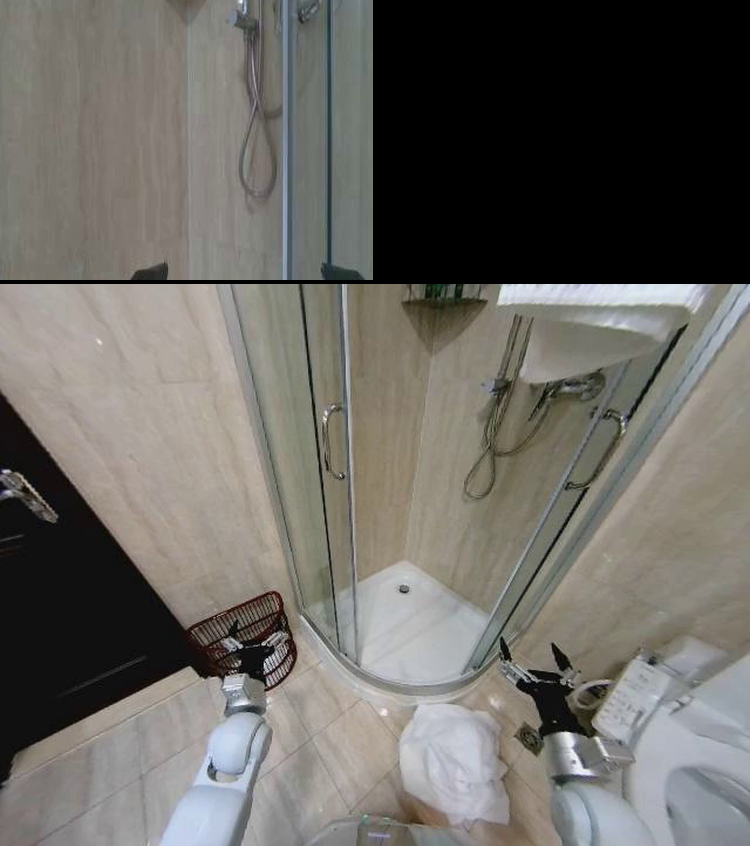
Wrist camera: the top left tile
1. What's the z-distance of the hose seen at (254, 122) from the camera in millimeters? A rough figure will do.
The scene depth at the hose seen at (254, 122) is 1115 mm.
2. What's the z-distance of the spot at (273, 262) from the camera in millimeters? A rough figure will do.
The scene depth at the spot at (273, 262) is 1028 mm.
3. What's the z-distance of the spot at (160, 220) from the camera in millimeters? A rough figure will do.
The scene depth at the spot at (160, 220) is 1318 mm.
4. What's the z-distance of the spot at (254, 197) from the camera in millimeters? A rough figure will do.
The scene depth at the spot at (254, 197) is 1103 mm.
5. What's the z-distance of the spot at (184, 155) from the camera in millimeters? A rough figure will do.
The scene depth at the spot at (184, 155) is 1396 mm.
